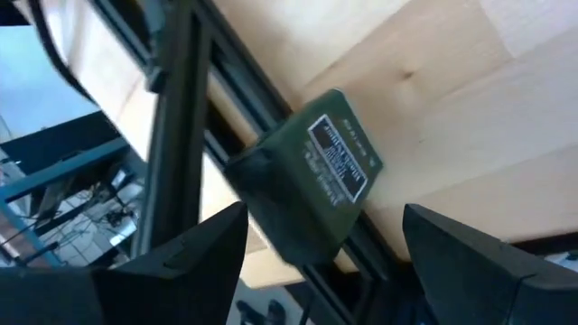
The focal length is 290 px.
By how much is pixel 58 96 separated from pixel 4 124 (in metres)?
1.463

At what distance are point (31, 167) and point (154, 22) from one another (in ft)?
5.876

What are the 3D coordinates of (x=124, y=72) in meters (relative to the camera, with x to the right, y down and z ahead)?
(-0.149, -0.083, 0.258)

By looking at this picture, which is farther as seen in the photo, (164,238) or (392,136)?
(392,136)

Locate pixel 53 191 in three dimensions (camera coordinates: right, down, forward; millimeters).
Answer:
(-1360, 150, 1653)

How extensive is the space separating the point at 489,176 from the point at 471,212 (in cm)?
2.6

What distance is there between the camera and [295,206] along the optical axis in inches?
4.83

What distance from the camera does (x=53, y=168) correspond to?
55.47 inches

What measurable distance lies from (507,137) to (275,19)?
0.451 feet

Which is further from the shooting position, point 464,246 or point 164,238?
point 164,238

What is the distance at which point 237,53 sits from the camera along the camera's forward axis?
17.9 cm

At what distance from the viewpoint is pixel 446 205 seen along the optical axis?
175mm

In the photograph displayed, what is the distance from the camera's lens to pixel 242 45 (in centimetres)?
18.5

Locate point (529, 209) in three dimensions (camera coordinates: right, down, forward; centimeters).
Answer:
(12.6, 2.3, 15.3)

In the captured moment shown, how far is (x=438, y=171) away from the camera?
0.548ft

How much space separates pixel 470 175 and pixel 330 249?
0.305 ft

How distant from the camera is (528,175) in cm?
14.5

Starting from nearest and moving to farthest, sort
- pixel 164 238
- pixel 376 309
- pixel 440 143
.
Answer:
pixel 164 238 → pixel 440 143 → pixel 376 309

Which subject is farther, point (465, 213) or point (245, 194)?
point (465, 213)

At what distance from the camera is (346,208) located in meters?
0.139

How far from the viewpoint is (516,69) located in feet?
0.415

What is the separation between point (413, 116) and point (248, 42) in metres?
0.109

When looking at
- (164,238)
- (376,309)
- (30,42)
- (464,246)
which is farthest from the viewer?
(30,42)
